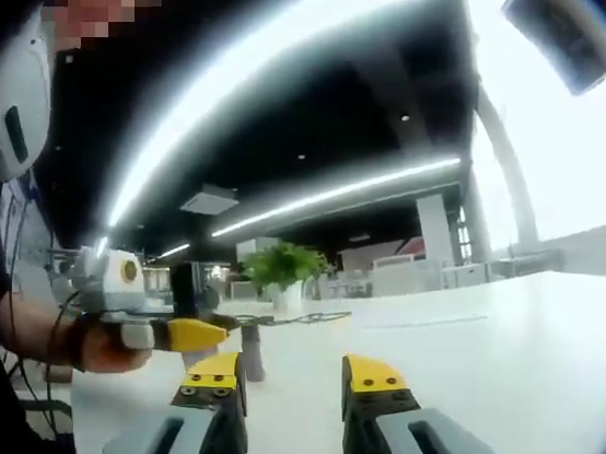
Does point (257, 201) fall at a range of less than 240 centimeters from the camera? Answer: no
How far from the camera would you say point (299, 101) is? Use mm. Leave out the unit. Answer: 2227
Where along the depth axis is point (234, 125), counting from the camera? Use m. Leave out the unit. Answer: 2.45
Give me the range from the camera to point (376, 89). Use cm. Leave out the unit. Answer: 205
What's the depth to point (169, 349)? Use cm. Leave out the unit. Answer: 15
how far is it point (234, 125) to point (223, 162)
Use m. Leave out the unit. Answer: 0.77
